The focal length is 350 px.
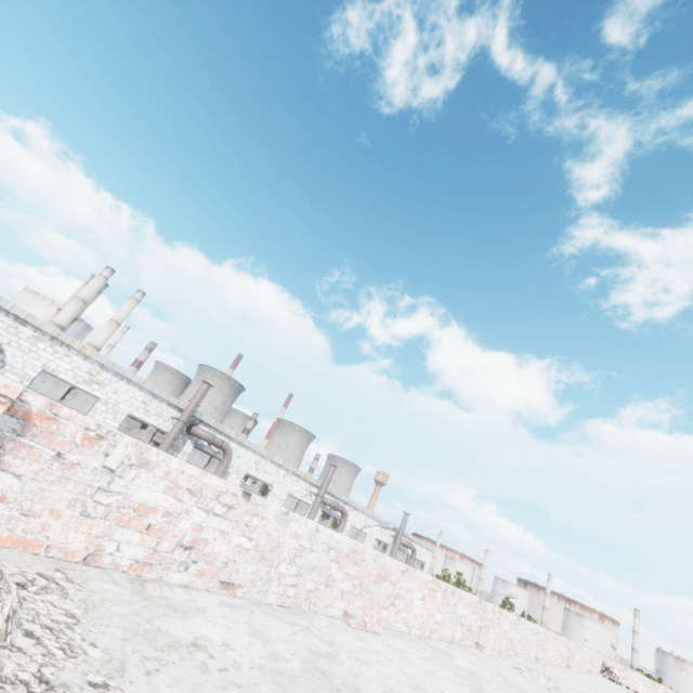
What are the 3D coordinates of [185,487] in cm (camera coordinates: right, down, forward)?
(-128, 113, 277)

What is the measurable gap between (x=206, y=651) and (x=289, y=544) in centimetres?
155

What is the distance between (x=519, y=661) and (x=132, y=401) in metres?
20.3

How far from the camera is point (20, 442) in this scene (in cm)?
207

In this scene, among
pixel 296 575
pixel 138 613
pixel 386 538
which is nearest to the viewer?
pixel 138 613

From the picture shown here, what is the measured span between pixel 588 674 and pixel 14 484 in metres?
20.5

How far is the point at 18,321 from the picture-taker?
53.4ft

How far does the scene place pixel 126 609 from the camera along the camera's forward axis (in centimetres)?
202

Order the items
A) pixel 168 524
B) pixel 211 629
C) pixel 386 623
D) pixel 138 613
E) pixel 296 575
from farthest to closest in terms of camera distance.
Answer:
pixel 386 623 → pixel 296 575 → pixel 168 524 → pixel 211 629 → pixel 138 613

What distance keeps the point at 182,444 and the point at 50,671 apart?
2277 cm

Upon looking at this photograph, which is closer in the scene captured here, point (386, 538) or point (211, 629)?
point (211, 629)

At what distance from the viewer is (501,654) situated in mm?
7531

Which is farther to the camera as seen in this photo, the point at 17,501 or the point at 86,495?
the point at 86,495

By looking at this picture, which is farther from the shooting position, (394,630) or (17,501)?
(394,630)

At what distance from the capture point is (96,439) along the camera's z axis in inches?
92.4

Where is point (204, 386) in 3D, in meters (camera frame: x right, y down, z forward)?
(-8.79, 2.44, 21.39)

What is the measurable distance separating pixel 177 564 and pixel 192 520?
33cm

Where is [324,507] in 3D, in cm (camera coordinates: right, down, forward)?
(-193, 1400, 3017)

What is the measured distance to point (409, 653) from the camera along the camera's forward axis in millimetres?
4031

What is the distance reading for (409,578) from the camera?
5047 mm

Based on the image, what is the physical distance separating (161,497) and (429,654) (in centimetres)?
413

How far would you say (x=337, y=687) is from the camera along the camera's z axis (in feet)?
7.64

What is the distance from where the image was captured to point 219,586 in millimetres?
2961
